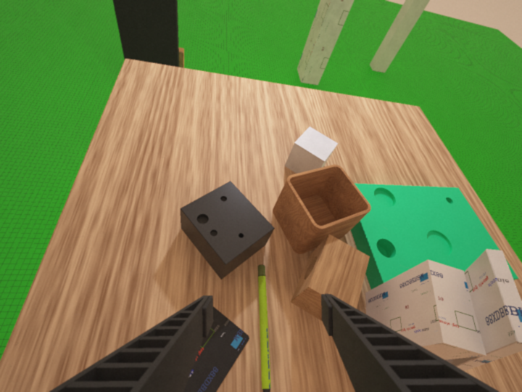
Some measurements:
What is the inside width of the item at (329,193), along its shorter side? 0.06 m
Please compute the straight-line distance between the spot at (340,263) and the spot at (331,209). 0.10 m
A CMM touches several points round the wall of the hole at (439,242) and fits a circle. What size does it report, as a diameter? 0.03 m
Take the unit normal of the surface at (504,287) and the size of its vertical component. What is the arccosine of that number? 22°
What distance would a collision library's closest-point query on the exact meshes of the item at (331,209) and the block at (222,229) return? 0.03 m
